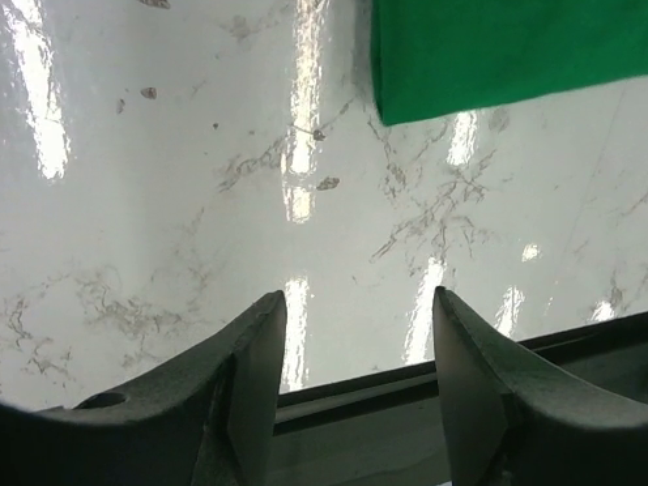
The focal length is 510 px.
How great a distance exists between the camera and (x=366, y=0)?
200mm

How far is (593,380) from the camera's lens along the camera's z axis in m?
0.428

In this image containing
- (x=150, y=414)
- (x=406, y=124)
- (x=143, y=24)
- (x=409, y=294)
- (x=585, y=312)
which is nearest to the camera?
(x=150, y=414)

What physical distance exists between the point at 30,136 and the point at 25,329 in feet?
0.299

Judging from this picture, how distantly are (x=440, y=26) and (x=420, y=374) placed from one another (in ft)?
0.748

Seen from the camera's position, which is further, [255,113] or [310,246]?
[310,246]

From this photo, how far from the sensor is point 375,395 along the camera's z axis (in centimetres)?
34.3

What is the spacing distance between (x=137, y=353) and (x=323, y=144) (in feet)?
0.454

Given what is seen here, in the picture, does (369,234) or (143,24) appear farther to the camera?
(369,234)

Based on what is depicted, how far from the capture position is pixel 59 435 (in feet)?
0.144

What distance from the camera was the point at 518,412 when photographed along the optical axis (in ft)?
0.214

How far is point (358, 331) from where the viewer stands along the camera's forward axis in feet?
0.992

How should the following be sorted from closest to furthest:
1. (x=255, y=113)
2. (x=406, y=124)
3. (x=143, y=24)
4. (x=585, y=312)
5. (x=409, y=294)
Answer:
1. (x=143, y=24)
2. (x=255, y=113)
3. (x=406, y=124)
4. (x=409, y=294)
5. (x=585, y=312)

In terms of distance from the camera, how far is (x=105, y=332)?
0.248m

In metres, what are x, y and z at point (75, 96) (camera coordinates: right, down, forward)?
(-0.089, -0.053, 0.189)

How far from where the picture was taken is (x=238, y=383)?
0.090 meters

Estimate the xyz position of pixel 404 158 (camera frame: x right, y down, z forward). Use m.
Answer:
(0.039, -0.041, 0.247)

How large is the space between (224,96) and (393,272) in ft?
0.444

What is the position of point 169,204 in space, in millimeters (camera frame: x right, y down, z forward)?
(-65, -16, 223)

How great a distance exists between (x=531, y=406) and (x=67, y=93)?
18.6 centimetres

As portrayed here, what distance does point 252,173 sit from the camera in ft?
0.742

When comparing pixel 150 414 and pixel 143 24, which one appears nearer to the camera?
pixel 150 414

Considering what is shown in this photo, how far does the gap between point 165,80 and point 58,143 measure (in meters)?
0.046
